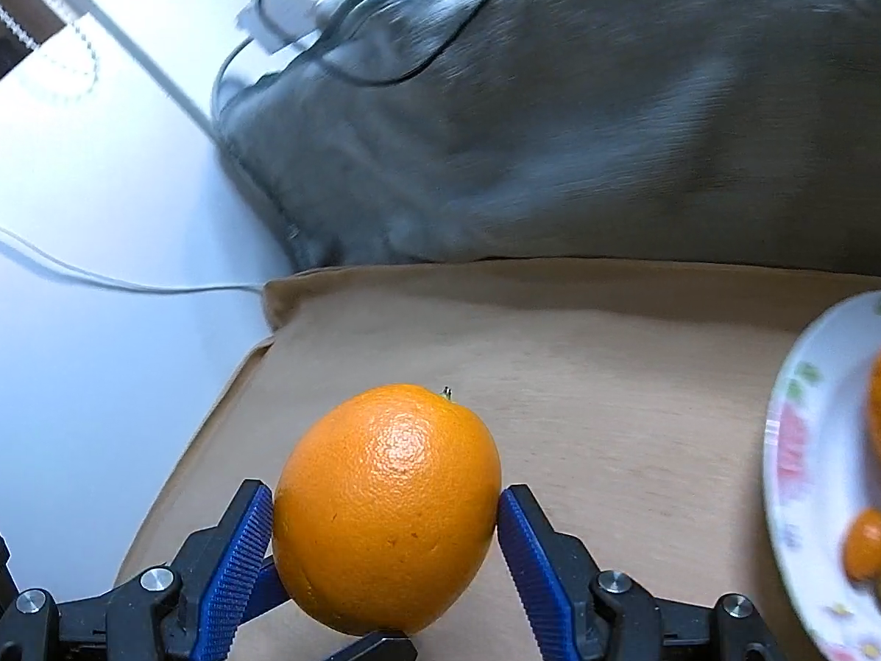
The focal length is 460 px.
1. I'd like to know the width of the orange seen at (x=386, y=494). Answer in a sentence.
The true width of the orange seen at (x=386, y=494) is 5.8 cm.
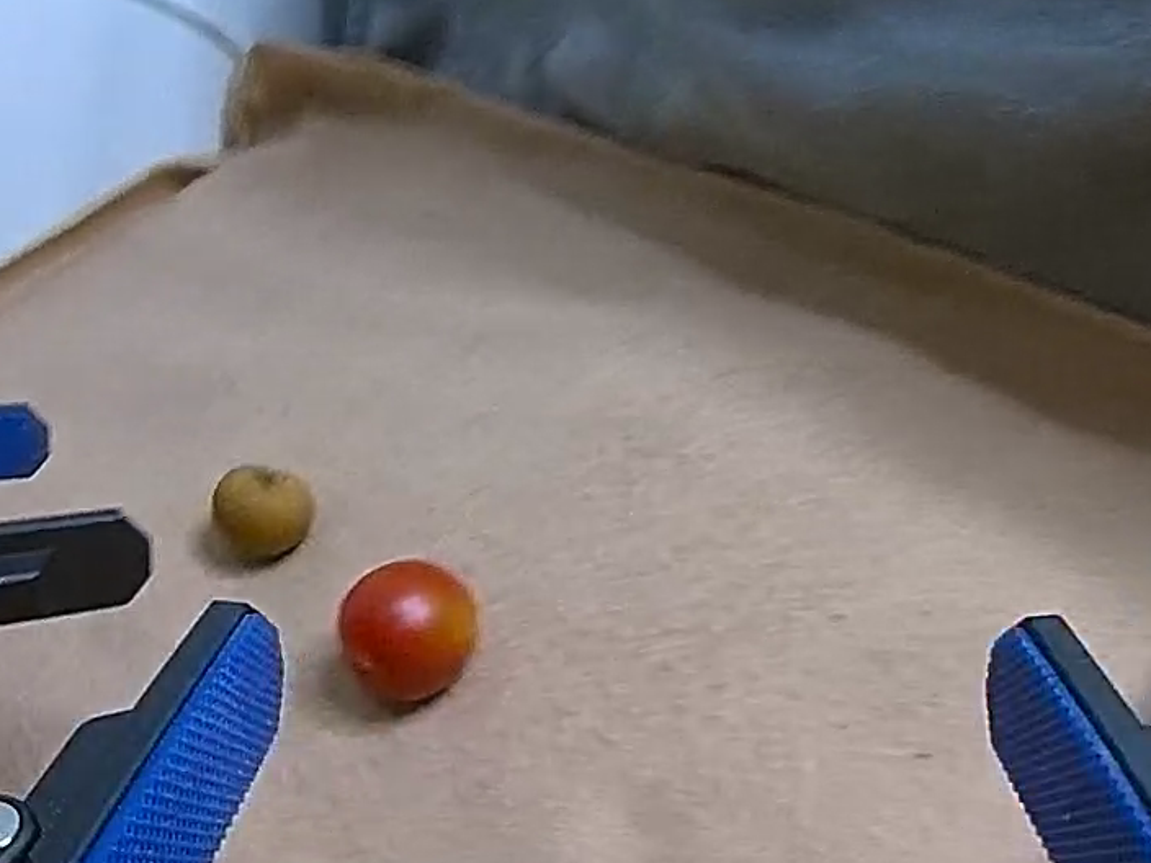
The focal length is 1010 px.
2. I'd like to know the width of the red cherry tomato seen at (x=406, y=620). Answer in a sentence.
The true width of the red cherry tomato seen at (x=406, y=620) is 3.1 cm.
